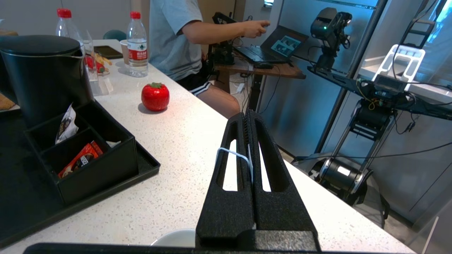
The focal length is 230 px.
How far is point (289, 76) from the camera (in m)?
1.197
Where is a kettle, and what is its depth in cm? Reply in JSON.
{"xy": [44, 82], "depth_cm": 40.1}
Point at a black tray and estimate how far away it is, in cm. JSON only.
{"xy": [33, 207], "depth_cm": 33.9}
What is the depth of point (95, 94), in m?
0.659
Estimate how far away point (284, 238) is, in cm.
6.4
